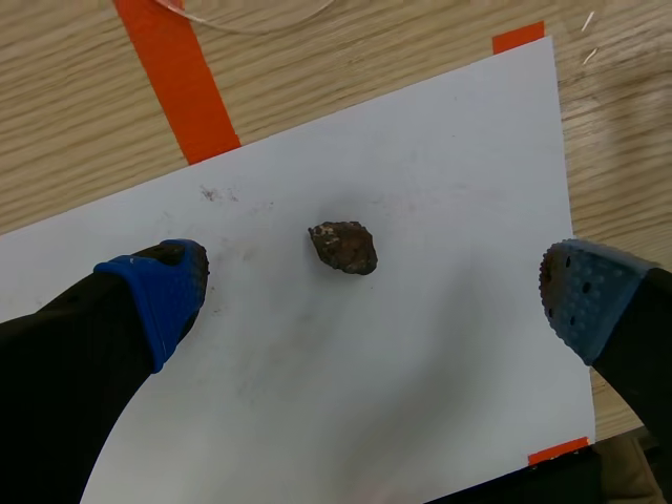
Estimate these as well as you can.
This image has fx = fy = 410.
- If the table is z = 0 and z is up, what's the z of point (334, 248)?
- 1.8 centimeters
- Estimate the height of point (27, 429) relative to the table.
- 10.3 centimeters
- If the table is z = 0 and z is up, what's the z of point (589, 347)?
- 8.5 centimeters
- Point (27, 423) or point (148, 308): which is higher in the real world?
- Point (27, 423)
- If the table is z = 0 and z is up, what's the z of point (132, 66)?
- 0.0 centimeters
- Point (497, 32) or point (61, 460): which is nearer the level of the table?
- Point (497, 32)
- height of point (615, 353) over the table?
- 9.1 centimeters
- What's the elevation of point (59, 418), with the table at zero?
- 9.8 centimeters
